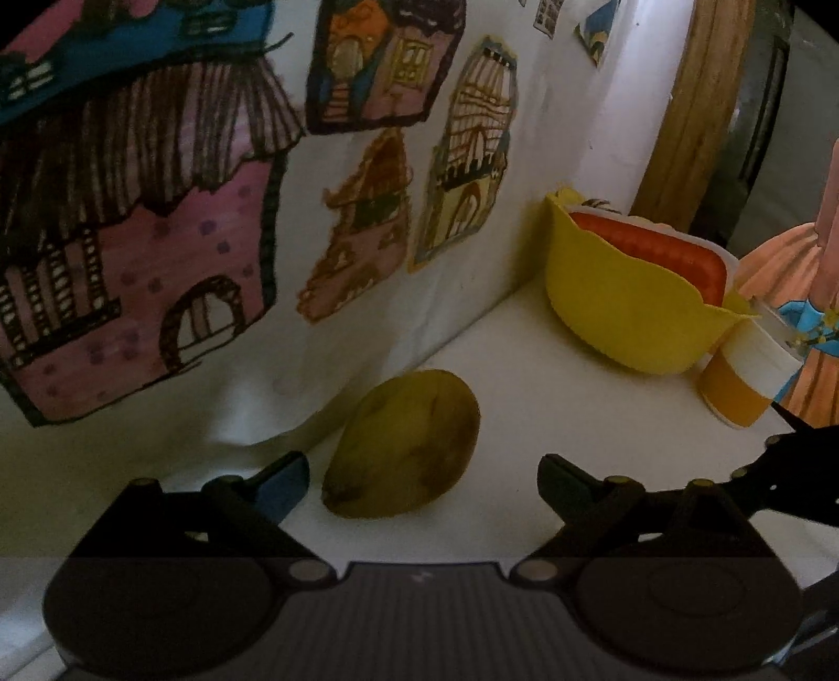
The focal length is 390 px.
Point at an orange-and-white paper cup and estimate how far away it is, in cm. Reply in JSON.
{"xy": [744, 372], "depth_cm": 25.0}
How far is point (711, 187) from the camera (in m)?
0.450
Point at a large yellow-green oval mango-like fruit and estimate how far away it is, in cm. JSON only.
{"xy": [401, 446], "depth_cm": 13.3}
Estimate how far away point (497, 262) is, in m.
0.267
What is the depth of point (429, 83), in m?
0.093
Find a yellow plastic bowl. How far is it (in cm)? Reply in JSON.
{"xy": [630, 309], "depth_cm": 24.1}
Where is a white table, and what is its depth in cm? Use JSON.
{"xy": [550, 397], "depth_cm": 24.3}
